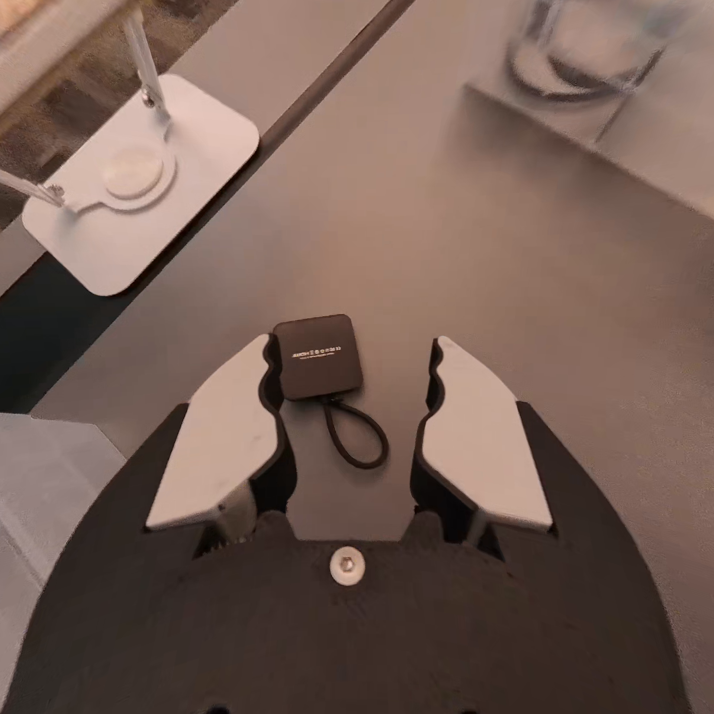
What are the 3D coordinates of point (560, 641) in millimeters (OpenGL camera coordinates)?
(29, -40, -42)

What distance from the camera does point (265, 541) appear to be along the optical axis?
55 millimetres

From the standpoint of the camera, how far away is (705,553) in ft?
0.615

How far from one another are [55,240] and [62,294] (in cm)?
5.8

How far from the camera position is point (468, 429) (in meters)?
0.081

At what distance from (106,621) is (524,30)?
0.369 metres

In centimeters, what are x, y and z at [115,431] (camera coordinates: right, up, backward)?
(-20.3, -6.2, -25.1)

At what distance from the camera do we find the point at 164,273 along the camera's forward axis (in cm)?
27.8

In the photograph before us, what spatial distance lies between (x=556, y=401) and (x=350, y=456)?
15.4cm

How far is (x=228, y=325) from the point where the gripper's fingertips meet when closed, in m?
0.161

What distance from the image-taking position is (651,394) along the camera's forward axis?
8.28 inches

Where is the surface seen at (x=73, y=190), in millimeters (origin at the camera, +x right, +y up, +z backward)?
(-288, 169, -303)

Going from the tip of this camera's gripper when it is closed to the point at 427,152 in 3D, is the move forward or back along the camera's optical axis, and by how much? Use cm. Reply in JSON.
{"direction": "forward", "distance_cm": 12.9}

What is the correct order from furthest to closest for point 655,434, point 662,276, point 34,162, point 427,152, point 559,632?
point 34,162 → point 427,152 → point 662,276 → point 655,434 → point 559,632

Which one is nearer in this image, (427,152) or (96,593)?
(96,593)

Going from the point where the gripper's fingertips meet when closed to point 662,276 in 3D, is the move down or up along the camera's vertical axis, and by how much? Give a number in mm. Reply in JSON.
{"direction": "up", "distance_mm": 53}

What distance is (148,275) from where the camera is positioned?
0.925 ft

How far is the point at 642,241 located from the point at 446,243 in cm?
14.9

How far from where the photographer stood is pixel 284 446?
0.075m

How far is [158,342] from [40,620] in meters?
0.258

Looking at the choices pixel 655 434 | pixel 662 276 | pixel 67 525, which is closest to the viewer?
pixel 67 525

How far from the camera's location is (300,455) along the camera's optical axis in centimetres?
22.9

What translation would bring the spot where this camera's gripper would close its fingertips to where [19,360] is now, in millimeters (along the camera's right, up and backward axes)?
(-311, -11, -132)

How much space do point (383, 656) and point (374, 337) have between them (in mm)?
210

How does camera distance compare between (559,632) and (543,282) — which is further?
(543,282)

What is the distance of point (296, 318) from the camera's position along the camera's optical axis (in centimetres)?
25.4

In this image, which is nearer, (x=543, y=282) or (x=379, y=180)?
(x=543, y=282)
